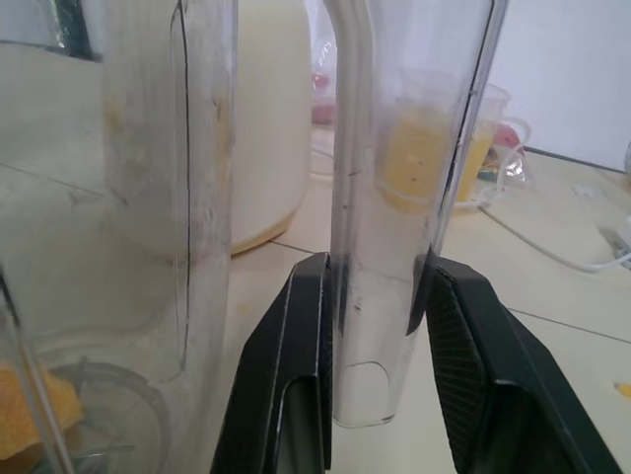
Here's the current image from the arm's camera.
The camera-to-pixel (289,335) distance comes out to 0.066 metres.
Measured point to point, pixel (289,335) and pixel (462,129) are 0.047 metres apart.
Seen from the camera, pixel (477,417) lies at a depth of 0.062 metres.
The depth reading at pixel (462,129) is 0.069 metres.
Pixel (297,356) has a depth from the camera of 0.062 metres.
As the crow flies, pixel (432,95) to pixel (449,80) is 0.004 metres.
